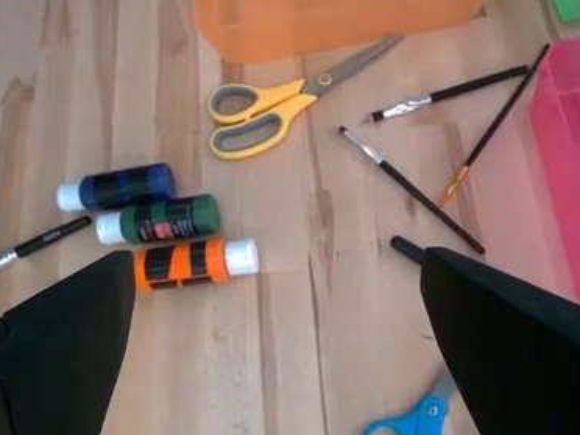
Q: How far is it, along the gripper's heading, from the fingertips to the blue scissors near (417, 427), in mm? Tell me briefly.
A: Still 173 mm.
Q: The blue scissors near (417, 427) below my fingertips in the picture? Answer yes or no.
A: Yes.
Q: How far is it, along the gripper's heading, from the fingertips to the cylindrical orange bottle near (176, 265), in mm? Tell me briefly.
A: Still 256 mm.
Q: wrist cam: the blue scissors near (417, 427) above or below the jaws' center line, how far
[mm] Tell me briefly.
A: Estimate: 221 mm down.
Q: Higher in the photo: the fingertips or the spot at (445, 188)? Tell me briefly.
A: In the photo, the spot at (445, 188) appears higher than the fingertips.
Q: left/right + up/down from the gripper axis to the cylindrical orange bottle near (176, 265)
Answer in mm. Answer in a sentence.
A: It's 62 mm to the left and 140 mm down in the gripper's frame.
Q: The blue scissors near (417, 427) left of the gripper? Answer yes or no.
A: no
